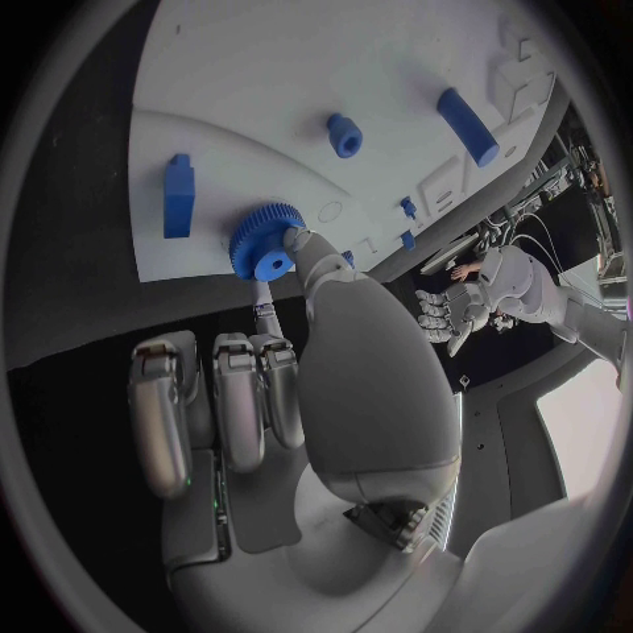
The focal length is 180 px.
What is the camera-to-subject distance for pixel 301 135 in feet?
0.211

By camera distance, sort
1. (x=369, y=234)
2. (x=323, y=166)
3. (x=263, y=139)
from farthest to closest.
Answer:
1. (x=369, y=234)
2. (x=323, y=166)
3. (x=263, y=139)

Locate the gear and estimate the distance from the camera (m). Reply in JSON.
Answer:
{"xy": [269, 243], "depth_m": 0.121}

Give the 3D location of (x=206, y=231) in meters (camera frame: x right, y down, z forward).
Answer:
(-0.071, -0.047, 0.103)

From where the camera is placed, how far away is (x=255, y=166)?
3.22 inches

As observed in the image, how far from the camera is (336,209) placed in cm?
14.8

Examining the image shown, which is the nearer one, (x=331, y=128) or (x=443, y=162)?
(x=331, y=128)

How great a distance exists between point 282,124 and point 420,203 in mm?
214

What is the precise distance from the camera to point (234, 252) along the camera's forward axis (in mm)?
115

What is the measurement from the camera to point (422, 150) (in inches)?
4.16

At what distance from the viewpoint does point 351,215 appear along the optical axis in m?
0.167

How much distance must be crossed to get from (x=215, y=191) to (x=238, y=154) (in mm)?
23

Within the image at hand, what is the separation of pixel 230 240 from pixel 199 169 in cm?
5.9

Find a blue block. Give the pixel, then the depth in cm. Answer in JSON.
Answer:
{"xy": [178, 197], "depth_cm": 5.1}

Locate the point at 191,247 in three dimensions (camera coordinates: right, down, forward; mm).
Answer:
(-86, -41, 108)

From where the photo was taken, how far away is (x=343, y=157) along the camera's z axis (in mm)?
65

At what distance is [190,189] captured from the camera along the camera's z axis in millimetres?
55
